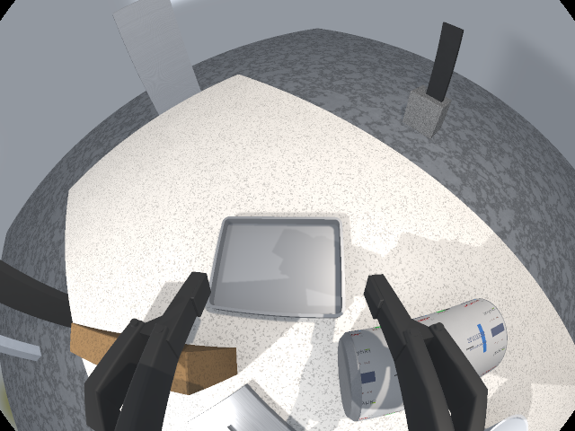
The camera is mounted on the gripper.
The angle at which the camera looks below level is 58 degrees.
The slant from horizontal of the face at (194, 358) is 90 degrees.
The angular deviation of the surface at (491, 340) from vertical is 90 degrees.
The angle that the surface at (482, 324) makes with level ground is 24 degrees.
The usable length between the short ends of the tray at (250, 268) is 4 in.
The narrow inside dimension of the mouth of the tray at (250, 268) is 3 in.
